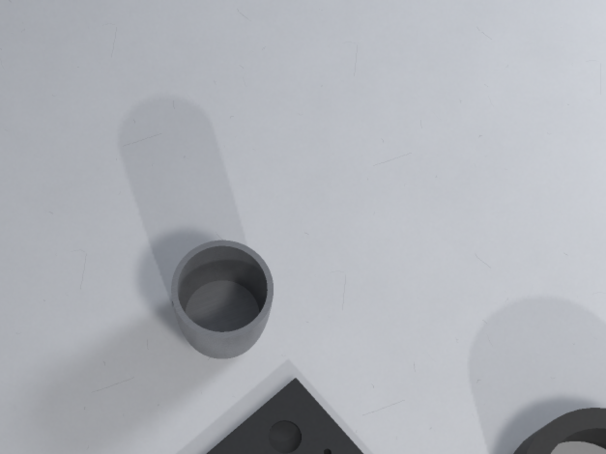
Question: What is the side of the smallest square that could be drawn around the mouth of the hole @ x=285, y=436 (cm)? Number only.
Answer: 2.1

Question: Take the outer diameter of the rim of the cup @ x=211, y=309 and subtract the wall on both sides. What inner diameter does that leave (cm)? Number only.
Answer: 5.6

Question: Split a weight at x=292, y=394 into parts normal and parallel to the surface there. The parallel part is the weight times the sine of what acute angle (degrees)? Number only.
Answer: 0

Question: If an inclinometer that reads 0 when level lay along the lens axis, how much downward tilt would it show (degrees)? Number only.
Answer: 69

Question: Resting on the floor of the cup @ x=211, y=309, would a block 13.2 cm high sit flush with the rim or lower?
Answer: No

